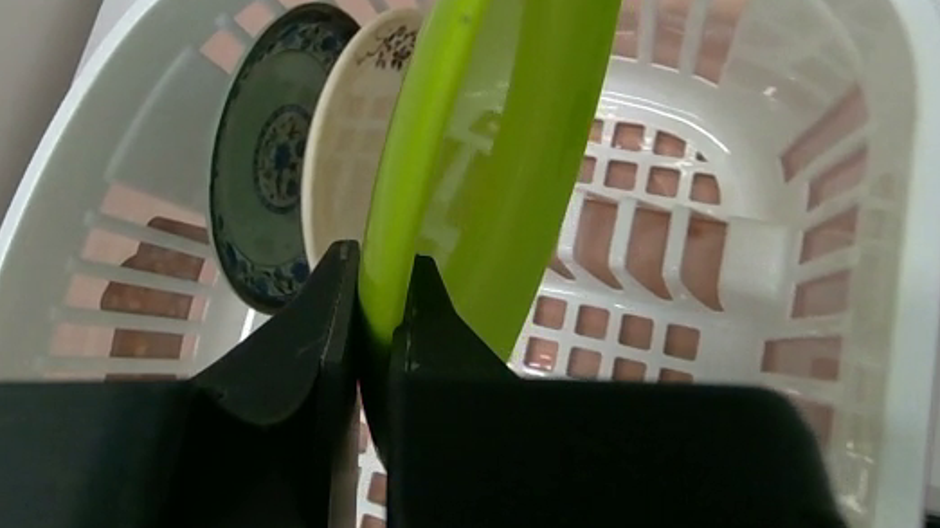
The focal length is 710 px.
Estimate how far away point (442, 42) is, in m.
0.100
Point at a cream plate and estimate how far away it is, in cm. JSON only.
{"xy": [361, 134], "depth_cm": 29.1}
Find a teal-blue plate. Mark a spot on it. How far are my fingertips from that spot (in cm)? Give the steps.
Where the fingertips would meet: at (385, 264), depth ≈ 14.9 cm
Teal-blue plate: at (267, 168), depth ≈ 33.2 cm
Ahead = object depth - fingertip depth = 33.2 - 14.9 = 18.3 cm
Right of the fingertips ≈ -6.3 cm
Down from the fingertips ≈ -2.4 cm
Straight-line distance = √(ahead² + right² + down²) = √(18.3² + (-6.3)² + (-2.4)²) = 19.5 cm
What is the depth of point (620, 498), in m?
0.031
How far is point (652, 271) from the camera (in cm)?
32.3
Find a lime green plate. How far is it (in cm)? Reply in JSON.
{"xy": [514, 89], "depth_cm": 19.3}
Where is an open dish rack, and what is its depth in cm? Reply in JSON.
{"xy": [919, 159], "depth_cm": 19.8}
